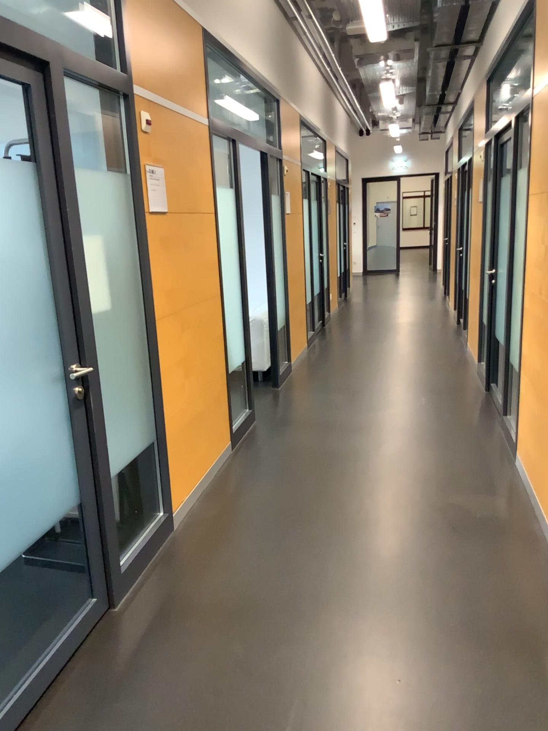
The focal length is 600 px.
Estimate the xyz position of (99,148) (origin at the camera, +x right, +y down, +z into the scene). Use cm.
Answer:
(-76, -91, 264)

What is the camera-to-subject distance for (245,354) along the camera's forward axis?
15.0 ft

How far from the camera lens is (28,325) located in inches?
77.6

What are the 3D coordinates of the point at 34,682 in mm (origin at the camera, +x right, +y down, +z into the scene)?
(-797, 1085, 2020)

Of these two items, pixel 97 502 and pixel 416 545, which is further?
pixel 416 545

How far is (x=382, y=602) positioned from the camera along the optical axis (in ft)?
7.92

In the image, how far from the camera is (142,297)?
2787 millimetres

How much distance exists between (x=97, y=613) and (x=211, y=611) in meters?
0.45

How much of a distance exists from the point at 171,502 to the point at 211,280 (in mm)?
1385

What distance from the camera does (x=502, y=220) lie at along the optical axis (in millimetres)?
3916

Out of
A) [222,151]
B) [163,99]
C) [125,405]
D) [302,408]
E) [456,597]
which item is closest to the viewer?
[456,597]

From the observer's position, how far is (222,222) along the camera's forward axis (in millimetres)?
4156

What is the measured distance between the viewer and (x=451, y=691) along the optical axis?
6.42 ft

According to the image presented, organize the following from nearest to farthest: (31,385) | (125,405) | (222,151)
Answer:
(31,385)
(125,405)
(222,151)

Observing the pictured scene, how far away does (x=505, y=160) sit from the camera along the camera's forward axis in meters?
3.91

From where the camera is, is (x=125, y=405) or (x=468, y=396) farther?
(x=468, y=396)

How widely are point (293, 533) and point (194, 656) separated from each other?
93 centimetres

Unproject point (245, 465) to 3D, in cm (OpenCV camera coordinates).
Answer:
(-17, 69, 385)

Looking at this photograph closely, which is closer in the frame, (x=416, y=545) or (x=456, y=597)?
(x=456, y=597)

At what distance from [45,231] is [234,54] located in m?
2.78

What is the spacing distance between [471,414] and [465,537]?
5.92 feet

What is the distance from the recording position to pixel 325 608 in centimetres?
239

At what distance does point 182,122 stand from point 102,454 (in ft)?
6.10
